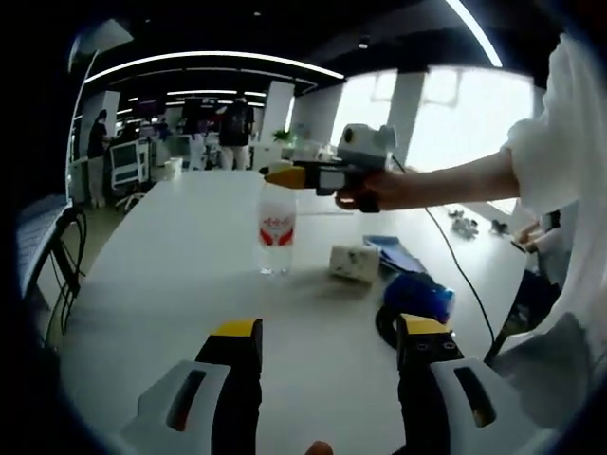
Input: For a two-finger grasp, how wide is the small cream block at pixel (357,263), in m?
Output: 0.06 m
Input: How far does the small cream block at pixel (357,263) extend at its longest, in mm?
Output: 85 mm
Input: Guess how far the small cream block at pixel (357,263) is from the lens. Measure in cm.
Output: 33 cm
